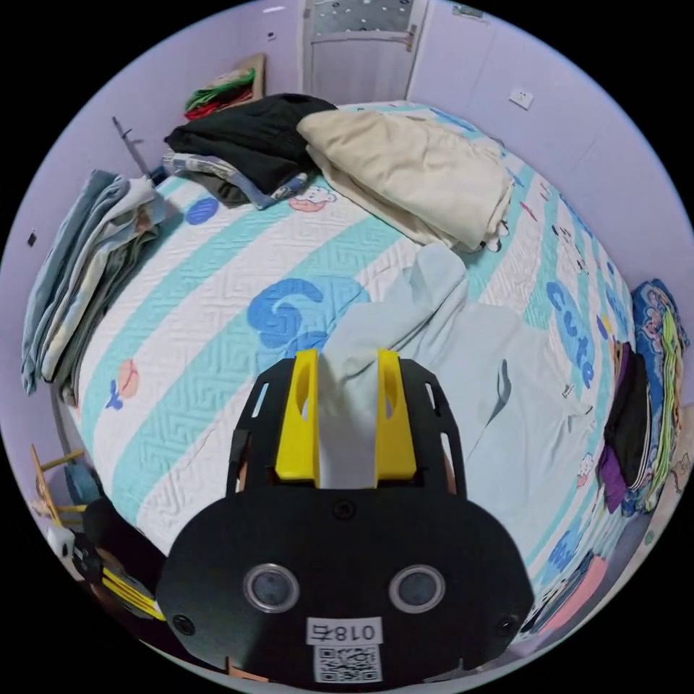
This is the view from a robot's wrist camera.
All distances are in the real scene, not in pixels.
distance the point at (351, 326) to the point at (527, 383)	26 cm
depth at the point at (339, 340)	21 cm
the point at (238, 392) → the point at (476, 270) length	35 cm
